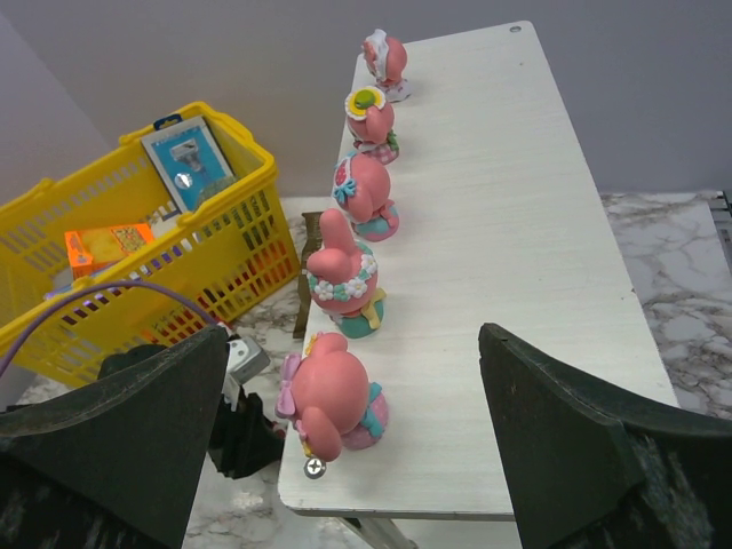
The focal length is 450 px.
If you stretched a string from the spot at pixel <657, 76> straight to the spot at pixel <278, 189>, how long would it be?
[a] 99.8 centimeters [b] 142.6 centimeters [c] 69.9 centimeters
c

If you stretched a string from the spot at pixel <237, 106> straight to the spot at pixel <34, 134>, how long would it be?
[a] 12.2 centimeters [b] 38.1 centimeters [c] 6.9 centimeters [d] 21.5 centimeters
b

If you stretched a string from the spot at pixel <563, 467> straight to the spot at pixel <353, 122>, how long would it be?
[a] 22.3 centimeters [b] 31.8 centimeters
b

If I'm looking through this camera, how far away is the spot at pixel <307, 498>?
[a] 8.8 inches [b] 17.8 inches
a

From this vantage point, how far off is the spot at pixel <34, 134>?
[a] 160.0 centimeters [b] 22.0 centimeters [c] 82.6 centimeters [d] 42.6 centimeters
c

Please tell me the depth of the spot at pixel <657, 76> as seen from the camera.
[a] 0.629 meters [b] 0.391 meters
a

